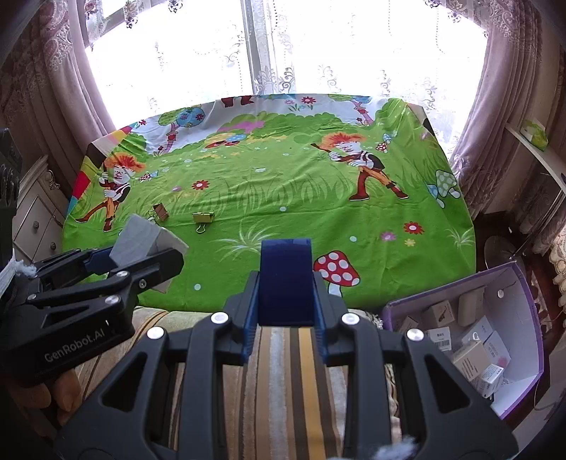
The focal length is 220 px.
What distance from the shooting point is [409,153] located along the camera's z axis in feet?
1.317

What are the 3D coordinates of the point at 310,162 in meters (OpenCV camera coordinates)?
(0.051, -0.117, 0.439)

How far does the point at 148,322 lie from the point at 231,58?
0.793 m

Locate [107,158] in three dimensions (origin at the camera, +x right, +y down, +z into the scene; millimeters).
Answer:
(-493, -169, 433)

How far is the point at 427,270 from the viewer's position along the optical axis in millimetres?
256

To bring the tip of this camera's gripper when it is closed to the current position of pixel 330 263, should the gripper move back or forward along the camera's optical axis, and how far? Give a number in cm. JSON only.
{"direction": "forward", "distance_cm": 15.5}

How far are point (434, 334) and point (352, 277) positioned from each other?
0.515 ft

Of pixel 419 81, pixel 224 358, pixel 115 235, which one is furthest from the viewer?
pixel 419 81

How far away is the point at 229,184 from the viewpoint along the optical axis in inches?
16.14

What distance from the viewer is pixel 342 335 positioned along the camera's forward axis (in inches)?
2.75

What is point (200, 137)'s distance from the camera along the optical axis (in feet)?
1.919

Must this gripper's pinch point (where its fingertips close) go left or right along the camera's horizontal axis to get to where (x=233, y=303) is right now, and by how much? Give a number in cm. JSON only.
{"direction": "left", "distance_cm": 2.4}

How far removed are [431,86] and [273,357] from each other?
967 mm

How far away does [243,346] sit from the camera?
2.64 inches

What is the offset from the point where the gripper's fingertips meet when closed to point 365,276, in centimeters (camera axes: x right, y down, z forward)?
(10.1, 3.8, 13.4)

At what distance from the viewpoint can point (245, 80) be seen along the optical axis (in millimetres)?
658

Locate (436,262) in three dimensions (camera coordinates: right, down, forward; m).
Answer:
(0.222, 0.062, 0.262)

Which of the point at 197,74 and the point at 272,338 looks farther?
the point at 197,74

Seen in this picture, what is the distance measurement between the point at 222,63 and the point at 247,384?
84.6cm

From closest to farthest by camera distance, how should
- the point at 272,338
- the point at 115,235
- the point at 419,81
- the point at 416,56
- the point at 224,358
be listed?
the point at 224,358 < the point at 272,338 < the point at 115,235 < the point at 416,56 < the point at 419,81

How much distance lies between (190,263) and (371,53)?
0.803m

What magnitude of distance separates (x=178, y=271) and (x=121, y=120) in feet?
2.954

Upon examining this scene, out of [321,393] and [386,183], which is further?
[386,183]

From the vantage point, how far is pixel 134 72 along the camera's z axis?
1.740ft

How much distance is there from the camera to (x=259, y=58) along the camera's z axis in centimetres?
57.9

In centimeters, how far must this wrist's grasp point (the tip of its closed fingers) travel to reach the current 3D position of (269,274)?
2.5

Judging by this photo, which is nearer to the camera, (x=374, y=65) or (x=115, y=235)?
(x=115, y=235)
